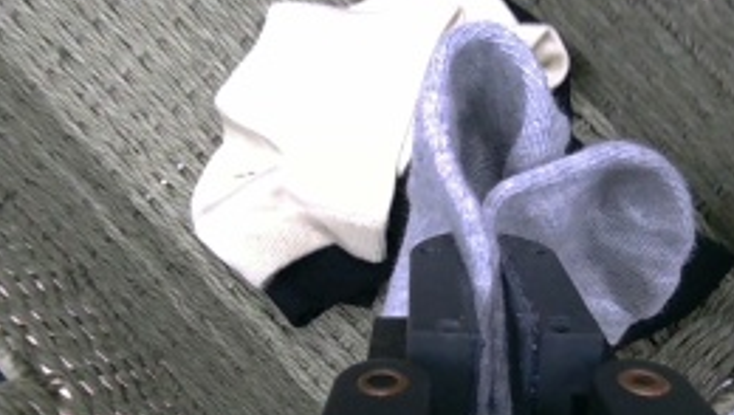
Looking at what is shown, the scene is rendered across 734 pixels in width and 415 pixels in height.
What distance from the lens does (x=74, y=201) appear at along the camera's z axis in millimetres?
275

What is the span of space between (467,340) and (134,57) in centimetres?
24.0

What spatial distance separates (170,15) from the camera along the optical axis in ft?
0.890

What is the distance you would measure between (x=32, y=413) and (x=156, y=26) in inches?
6.33

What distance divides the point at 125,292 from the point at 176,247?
3.0 centimetres

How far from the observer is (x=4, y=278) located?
0.765 feet

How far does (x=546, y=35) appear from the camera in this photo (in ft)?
0.699

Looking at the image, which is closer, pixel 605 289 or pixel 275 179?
pixel 605 289

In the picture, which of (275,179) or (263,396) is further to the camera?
(263,396)

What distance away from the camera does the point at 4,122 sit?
281 mm

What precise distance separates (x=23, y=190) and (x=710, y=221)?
28.8 centimetres

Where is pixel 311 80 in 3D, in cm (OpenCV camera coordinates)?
(-1.9, -4.6, 22.8)

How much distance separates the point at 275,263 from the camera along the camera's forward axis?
22.7 centimetres

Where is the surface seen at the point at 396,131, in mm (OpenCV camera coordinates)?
(11, -25, 210)

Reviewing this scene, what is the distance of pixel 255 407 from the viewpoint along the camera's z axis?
0.260 metres

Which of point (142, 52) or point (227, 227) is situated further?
point (142, 52)

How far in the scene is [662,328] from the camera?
0.213 m

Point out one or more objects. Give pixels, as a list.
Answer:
- grey sock (560, 215)
